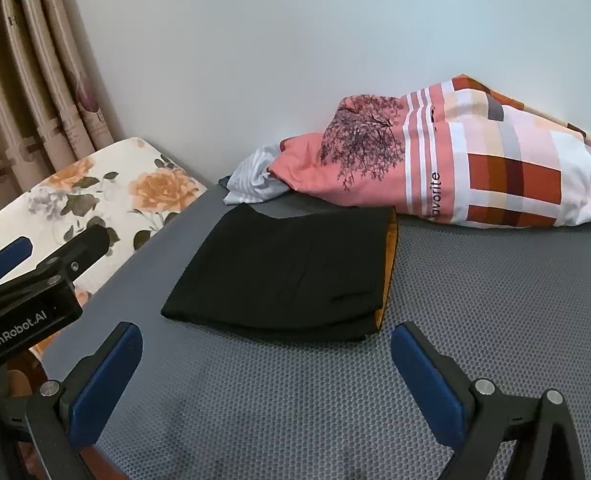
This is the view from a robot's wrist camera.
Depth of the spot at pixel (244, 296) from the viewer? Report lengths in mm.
356

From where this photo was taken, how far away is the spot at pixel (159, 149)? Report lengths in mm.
848

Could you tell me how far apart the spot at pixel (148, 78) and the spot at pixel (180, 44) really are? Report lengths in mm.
168

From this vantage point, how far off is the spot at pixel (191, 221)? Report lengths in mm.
604

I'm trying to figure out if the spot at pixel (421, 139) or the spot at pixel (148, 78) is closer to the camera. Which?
spot at pixel (421, 139)

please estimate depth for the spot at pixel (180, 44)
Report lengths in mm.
586

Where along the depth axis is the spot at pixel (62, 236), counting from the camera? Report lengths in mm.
484

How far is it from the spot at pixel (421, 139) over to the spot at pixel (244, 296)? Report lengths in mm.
341

